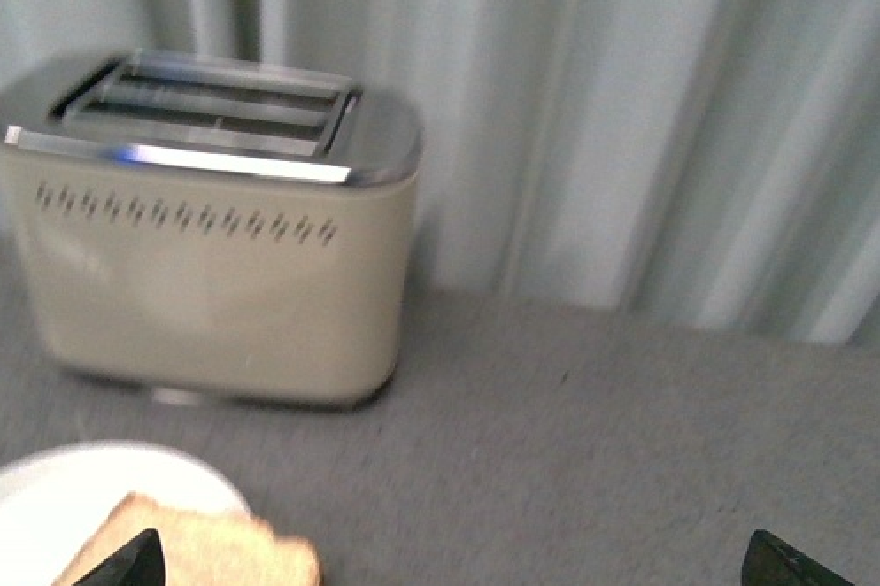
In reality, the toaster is 23.7 cm wide.
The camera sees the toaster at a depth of 38.7 cm.
